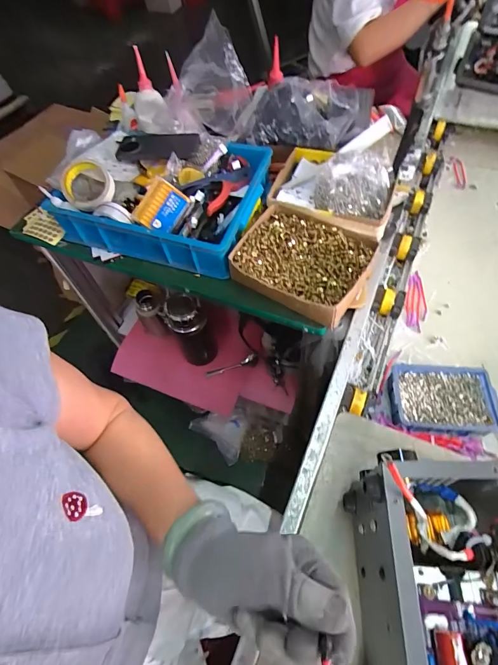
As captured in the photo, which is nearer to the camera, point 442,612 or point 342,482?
point 442,612

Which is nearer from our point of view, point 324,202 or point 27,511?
point 27,511

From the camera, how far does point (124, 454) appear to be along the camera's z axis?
1.181ft

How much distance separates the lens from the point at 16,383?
9.33 inches

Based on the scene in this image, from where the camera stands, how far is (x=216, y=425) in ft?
4.07

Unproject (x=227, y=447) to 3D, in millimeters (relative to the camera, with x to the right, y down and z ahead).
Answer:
(-72, 391, 1207)

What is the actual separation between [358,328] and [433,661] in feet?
1.30

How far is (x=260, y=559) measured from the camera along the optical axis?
0.27 metres

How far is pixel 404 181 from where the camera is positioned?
74.9cm

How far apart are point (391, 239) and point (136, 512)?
0.62 m

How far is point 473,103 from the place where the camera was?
95.2cm

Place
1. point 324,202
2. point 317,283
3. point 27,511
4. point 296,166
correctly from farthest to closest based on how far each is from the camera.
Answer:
point 296,166, point 324,202, point 317,283, point 27,511

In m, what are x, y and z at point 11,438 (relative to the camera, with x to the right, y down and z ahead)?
(-0.149, 0.066, 0.222)

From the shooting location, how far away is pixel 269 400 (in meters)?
0.95

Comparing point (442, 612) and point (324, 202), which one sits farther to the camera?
point (324, 202)

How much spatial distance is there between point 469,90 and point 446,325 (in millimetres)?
703

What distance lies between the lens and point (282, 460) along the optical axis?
1.20m

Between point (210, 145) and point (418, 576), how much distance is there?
74.2 centimetres

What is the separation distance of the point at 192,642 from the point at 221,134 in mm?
953

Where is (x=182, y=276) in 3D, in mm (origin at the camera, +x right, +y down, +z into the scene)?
(-123, -103, 661)

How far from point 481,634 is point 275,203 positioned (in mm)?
627

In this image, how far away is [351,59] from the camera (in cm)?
105.6

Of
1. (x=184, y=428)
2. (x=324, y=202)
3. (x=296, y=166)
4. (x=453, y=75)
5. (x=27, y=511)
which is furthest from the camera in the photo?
(x=184, y=428)
